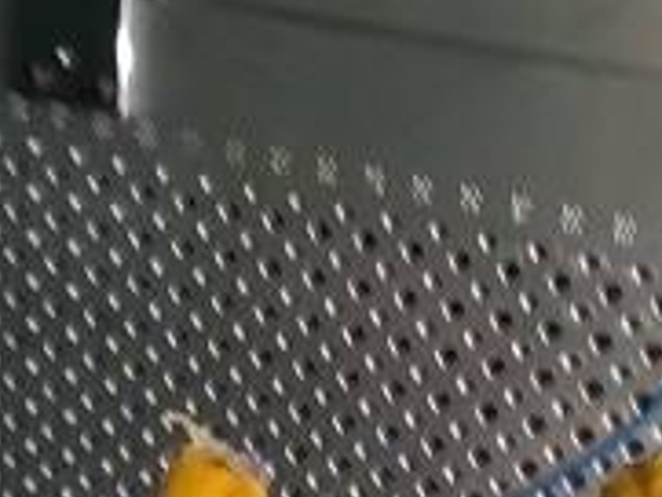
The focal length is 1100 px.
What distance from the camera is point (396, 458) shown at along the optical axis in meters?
0.460

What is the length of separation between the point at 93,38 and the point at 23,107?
49mm

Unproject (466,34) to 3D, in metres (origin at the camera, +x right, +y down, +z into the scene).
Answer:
(0.050, -0.079, 0.410)

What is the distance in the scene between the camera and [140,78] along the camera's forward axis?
463mm

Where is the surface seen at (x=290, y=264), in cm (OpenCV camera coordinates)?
(-1.7, 0.7, 45.8)

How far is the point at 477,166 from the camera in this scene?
1.378ft

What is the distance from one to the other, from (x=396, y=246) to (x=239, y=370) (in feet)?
0.312

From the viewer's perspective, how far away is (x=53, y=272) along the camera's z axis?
1.642 feet

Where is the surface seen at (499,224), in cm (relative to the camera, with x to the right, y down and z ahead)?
(6.5, -0.9, 42.2)

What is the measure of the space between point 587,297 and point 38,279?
24.6 cm

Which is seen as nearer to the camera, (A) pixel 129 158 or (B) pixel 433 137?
(B) pixel 433 137

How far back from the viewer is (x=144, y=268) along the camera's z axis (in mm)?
483

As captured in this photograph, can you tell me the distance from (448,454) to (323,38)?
175mm

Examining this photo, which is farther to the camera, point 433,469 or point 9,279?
point 9,279

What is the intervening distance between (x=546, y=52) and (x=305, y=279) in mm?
135

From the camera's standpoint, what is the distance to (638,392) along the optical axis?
0.417 m

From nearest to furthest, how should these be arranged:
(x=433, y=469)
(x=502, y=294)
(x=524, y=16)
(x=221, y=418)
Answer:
(x=524, y=16) → (x=502, y=294) → (x=433, y=469) → (x=221, y=418)

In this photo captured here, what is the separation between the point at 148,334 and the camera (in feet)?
1.610

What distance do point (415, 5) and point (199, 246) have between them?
5.38 inches

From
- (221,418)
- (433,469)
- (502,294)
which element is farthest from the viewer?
(221,418)

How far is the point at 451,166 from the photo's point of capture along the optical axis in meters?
0.424

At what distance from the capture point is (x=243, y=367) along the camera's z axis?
0.477 metres

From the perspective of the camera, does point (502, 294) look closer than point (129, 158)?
Yes
